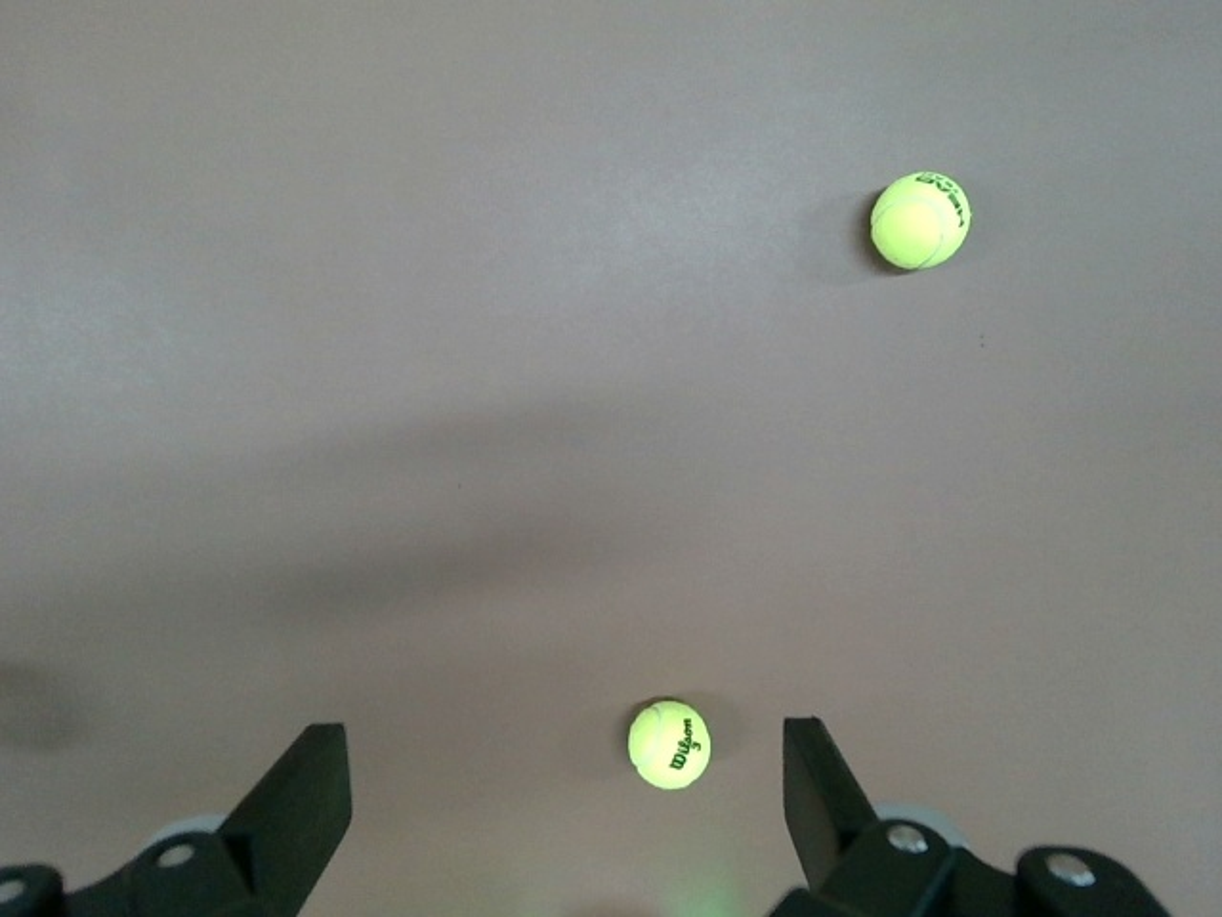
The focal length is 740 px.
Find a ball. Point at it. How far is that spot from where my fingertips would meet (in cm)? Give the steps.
Where the fingertips would meet: at (567, 730), depth ≈ 16.4 cm
Ball: at (667, 746), depth ≈ 58.9 cm
Forward = object depth - fingertip depth = 58.9 - 16.4 = 42.5 cm
Right of the fingertips ≈ 5.2 cm
Down from the fingertips ≈ 16.8 cm
Total distance = √(forward² + right² + down²) = √(42.5² + 5.2² + 16.8²) = 46.0 cm
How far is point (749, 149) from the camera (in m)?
0.547
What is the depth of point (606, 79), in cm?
53.4
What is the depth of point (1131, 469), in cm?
60.7
